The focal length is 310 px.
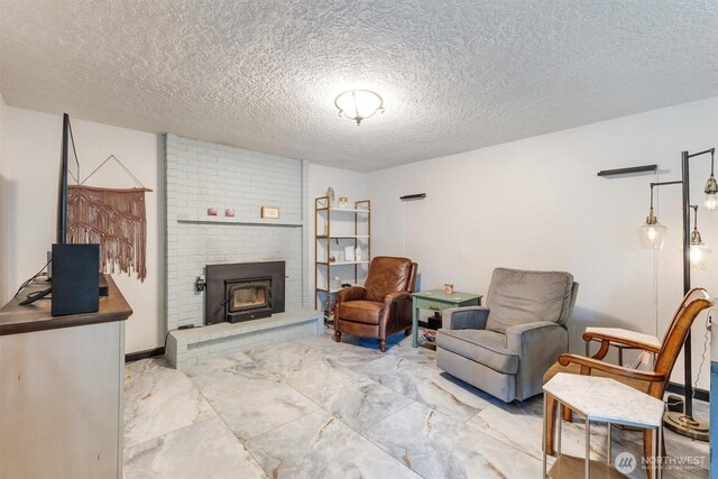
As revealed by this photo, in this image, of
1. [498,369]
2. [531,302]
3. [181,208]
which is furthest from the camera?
[181,208]

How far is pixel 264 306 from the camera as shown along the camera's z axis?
4.00 meters

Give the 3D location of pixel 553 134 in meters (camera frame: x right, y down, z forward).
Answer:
(2.01, -1.09, 3.25)

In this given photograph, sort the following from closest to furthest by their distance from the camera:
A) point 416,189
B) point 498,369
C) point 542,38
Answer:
point 542,38
point 498,369
point 416,189

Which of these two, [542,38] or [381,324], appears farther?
[381,324]

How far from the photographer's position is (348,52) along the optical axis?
1.85 meters

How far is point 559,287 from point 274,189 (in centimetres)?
344

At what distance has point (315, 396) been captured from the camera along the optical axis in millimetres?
2521

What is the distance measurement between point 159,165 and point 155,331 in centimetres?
180

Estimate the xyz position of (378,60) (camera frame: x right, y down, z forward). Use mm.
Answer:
(120, -1099, 1928)

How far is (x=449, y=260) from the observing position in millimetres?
4180

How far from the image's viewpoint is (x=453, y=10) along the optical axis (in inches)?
59.7

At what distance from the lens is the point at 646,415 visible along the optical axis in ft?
4.30

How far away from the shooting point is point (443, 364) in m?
2.81

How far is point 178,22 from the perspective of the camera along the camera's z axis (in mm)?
1608

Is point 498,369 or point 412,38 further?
point 498,369

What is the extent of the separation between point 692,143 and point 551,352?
6.60 feet

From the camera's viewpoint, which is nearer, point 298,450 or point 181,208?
point 298,450

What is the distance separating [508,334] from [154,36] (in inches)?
118

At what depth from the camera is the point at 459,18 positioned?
5.15 ft

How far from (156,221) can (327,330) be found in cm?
249

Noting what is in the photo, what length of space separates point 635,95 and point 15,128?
200 inches

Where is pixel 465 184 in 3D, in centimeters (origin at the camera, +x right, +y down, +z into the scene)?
(135, -70, 401)
